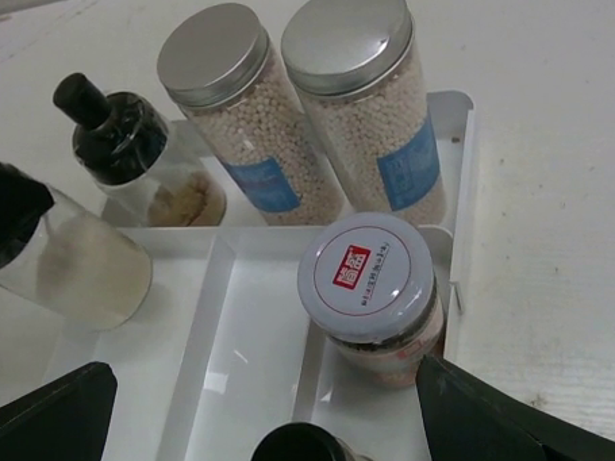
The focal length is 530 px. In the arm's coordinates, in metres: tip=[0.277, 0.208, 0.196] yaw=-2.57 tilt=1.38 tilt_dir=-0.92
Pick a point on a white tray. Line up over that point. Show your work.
White tray: pixel (220, 358)
Where the gripper would land: (352, 443)
Gap right in the picture ~ -0.105 m
Gap up in the picture ~ 0.083 m
Picture right, in the arm's axes = (cos(yaw), sin(yaw)) = (cos(-2.57), sin(-2.57)) = (-0.841, -0.541)
Picture up, in the arm's axes = (-sin(yaw), cos(yaw)) = (0.541, -0.841)
Move = gap right * picture right + gap up * picture up = -0.105 * (-0.841, -0.541) + 0.083 * (0.541, -0.841) = (0.133, -0.013) m
Goal = tip + move = (0.277, 0.208) + (0.133, -0.013) = (0.410, 0.195) m
Length of the move = sqrt(0.133**2 + (-0.013)**2) = 0.134 m
Already lined up (within 0.02 m)? 0.134 >= 0.02, so no
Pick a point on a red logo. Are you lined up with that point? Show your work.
Red logo: pixel (356, 257)
Where the gripper would land: (352, 443)
Gap right in the picture ~ 0.013 m
Gap up in the picture ~ 0.079 m
Picture right, in the arm's axes = (cos(yaw), sin(yaw)) = (cos(-2.57), sin(-2.57)) = (-0.841, -0.541)
Picture up, in the arm's axes = (-sin(yaw), cos(yaw)) = (0.541, -0.841)
Move = gap right * picture right + gap up * picture up = 0.013 * (-0.841, -0.541) + 0.079 * (0.541, -0.841) = (0.032, -0.073) m
Goal = tip + move = (0.277, 0.208) + (0.032, -0.073) = (0.309, 0.135) m
Length of the move = sqrt(0.032**2 + (-0.073)**2) = 0.080 m
Lined up (within 0.02 m)? 0.080 >= 0.02, so no
